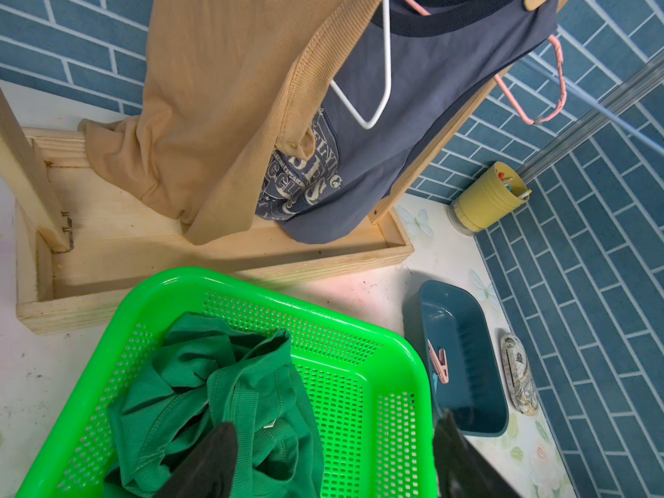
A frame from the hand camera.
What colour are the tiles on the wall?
The wall tiles are blue with pale grout lines.
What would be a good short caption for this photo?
Laundry corner with hanging shirts
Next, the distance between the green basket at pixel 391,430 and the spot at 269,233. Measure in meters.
Around 0.341 m
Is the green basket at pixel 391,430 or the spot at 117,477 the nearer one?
The spot at 117,477
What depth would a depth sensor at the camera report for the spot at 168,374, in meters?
Around 0.271 m
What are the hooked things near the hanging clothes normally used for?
Hanging up clothes
